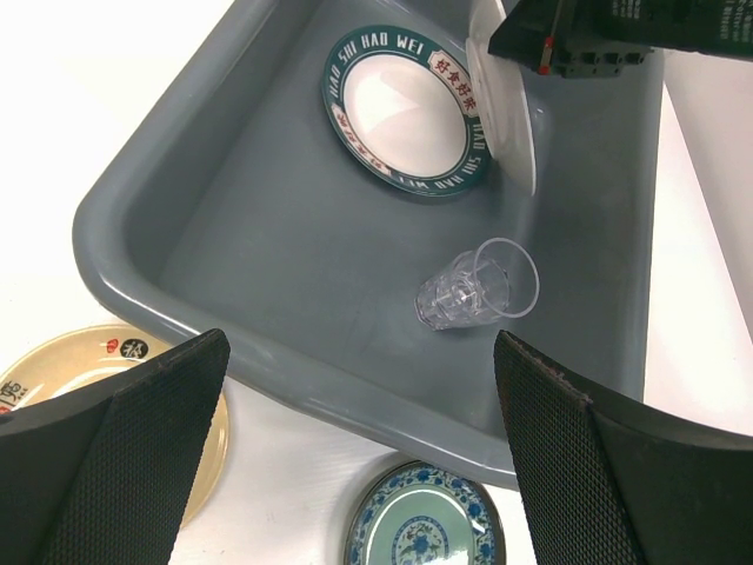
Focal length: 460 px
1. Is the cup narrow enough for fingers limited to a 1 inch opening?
No.
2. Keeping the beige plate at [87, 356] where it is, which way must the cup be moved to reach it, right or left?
Left.
